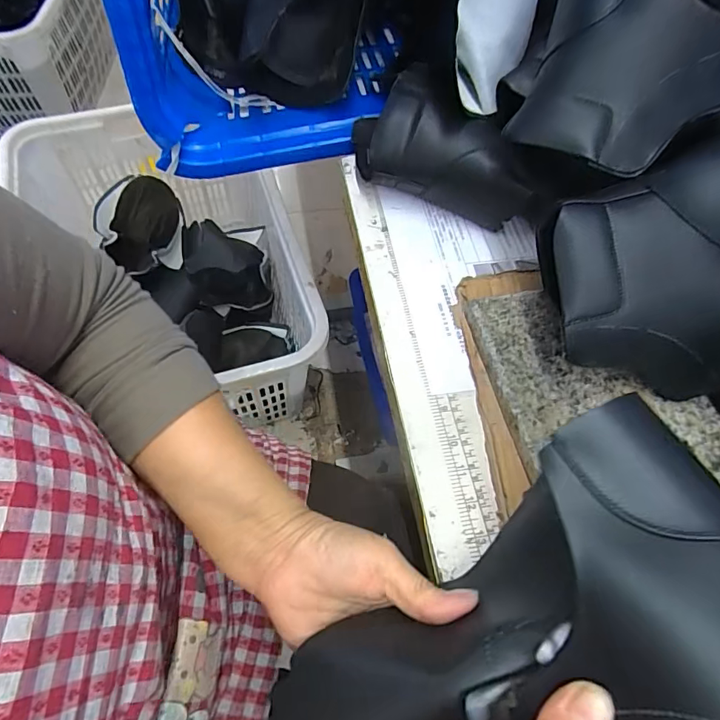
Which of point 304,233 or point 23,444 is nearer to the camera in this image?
point 23,444

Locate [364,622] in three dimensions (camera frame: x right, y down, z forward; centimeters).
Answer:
(0.2, 15.6, 28.9)

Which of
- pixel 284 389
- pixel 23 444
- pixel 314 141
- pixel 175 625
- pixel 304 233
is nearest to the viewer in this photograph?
pixel 23 444

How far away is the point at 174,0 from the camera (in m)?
0.588

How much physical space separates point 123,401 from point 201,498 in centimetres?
8.2

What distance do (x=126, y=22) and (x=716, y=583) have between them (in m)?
0.580

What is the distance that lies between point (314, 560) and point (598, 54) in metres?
0.421

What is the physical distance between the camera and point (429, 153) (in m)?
0.459

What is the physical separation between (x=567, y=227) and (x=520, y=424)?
0.157 metres

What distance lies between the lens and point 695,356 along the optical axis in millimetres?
364

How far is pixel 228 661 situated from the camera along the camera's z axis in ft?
1.274

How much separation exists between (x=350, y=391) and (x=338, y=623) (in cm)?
93.6

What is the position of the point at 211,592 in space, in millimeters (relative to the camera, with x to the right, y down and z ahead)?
(-117, 181, 369)

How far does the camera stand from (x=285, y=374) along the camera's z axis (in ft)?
2.747

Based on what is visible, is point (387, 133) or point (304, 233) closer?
point (387, 133)

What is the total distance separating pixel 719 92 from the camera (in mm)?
352

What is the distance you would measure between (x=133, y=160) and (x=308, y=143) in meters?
0.876

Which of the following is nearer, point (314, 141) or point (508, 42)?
point (508, 42)

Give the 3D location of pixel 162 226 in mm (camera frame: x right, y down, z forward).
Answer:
(-488, -329, 1113)

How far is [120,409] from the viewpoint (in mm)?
302

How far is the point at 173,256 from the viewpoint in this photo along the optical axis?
1094 millimetres

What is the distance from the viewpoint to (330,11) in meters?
0.535

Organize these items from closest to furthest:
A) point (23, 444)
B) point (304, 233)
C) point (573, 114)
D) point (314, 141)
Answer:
1. point (23, 444)
2. point (573, 114)
3. point (314, 141)
4. point (304, 233)
